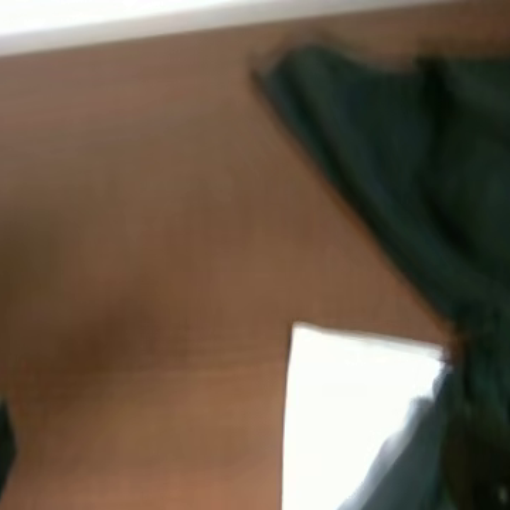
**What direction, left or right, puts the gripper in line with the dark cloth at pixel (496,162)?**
right

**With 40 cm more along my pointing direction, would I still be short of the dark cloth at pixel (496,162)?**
no

